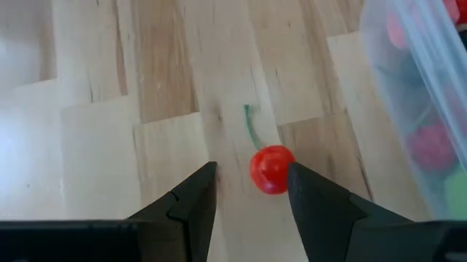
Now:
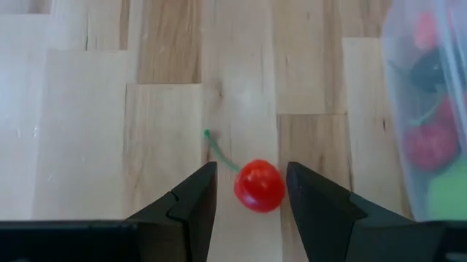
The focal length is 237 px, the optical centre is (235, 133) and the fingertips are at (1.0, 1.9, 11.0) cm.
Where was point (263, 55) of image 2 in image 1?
[252, 72]
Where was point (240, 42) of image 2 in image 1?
[228, 64]
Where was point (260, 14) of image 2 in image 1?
[243, 33]
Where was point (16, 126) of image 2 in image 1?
[43, 181]
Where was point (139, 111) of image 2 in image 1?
[147, 149]
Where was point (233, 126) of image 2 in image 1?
[237, 145]
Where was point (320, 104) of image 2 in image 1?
[317, 107]
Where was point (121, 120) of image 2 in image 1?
[133, 161]
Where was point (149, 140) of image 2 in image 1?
[161, 173]
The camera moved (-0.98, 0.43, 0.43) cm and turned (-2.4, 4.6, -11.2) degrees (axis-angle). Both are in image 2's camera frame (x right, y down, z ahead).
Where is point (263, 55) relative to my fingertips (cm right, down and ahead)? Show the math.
Match in image 1: (252, 72)
Lens distortion: small
With the camera's turn undone = (252, 72) rotated by (2.4, -4.6, 11.2) degrees = (246, 64)
Parallax in x = 246 - 263 = -17 px
Pixels from centre = 246 - 235 = 11 px
Depth = (focal length * move right - pixels from centre * move ahead) / parallax = (237 * (-0.98) - 11 * 0.43) / (-17) = (-232.26 - 4.73) / (-17) = -236.99 / (-17) = 13.9 cm
Right of the camera = (x - centre x) * depth / focal length = (263 - 235) * 13.9 / 237 = 1.6 cm
Down from the camera = (y - centre y) * depth / focal length = (55 - 133) * 13.9 / 237 = -4.6 cm
Offset = (right, down, depth) - fingertips = (1.6, -4.6, 13.9) - (1.0, 1.9, 11.0) = (0.6, -6.5, 2.9) cm
Between the fingers? no
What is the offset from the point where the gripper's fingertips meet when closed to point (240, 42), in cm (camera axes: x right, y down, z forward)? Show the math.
Match in image 1: (228, 64)
Lens distortion: small
With the camera's turn undone = (228, 64) rotated by (2.4, -4.6, 11.2) degrees = (224, 51)
Parallax in x = 224 - 240 = -16 px
Pixels from centre = 224 - 235 = -11 px
Depth = (focal length * move right - pixels from centre * move ahead) / parallax = (237 * (-0.98) - (-11) * 0.43) / (-16) = (-232.26 - (-4.73)) / (-16) = -227.53 / (-16) = 14.2 cm
Right of the camera = (x - centre x) * depth / focal length = (240 - 235) * 14.2 / 237 = 0.3 cm
Down from the camera = (y - centre y) * depth / focal length = (42 - 133) * 14.2 / 237 = -5.5 cm
Offset = (right, down, depth) - fingertips = (0.3, -5.5, 14.2) - (1.0, 1.9, 11.0) = (-0.7, -7.4, 3.2) cm
Between the fingers? no
